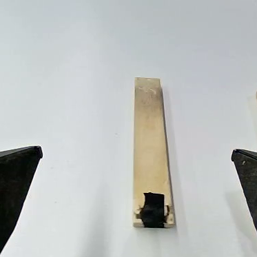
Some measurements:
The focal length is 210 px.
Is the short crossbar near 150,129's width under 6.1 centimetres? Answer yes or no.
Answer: Yes
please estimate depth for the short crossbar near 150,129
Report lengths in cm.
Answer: I'd say 16.8 centimetres.
